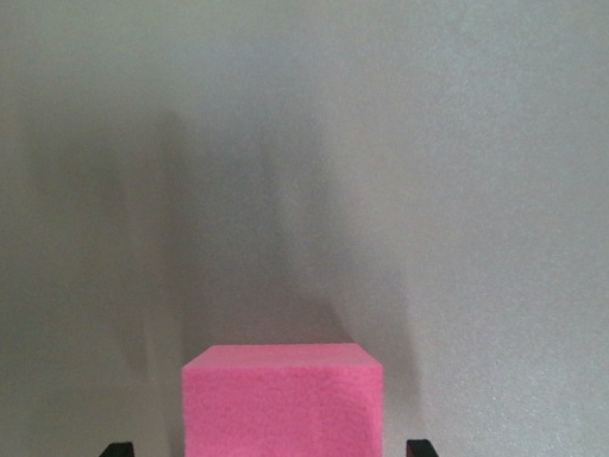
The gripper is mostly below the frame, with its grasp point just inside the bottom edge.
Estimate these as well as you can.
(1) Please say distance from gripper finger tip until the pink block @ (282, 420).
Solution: 1.4 inches
